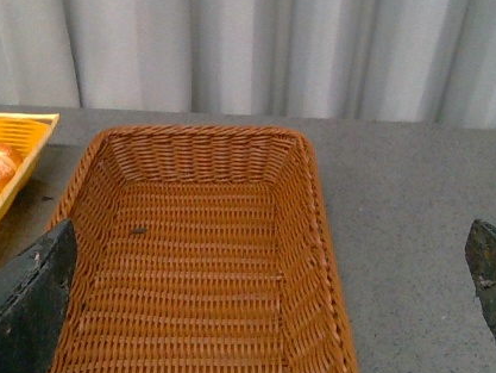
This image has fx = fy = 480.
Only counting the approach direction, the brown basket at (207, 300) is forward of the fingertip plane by 19.9 cm.
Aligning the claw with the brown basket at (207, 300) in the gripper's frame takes 2.2 cm left and 26.2 cm down.
